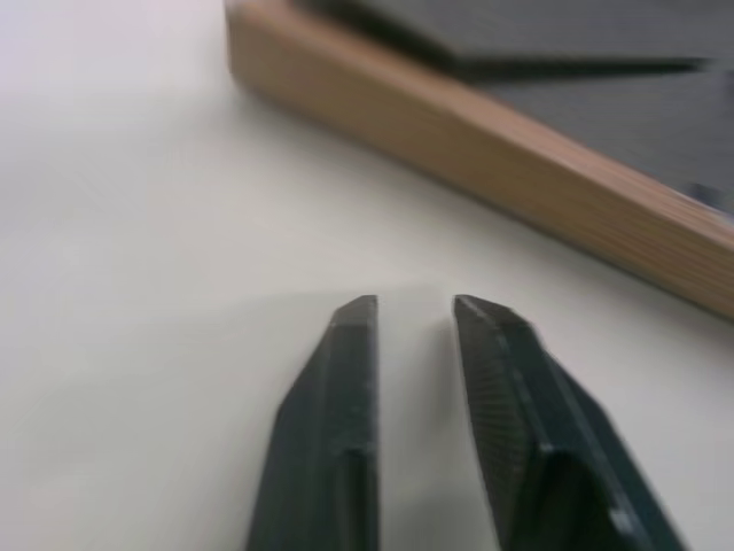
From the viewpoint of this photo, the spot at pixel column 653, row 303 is 5 inches away.
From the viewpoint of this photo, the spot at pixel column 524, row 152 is 4 inches away.
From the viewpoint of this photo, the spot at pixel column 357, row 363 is 3 inches away.
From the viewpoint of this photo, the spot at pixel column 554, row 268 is 5 inches away.
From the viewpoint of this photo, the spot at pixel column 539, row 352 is 3 inches away.
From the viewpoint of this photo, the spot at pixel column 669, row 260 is 4 inches away.
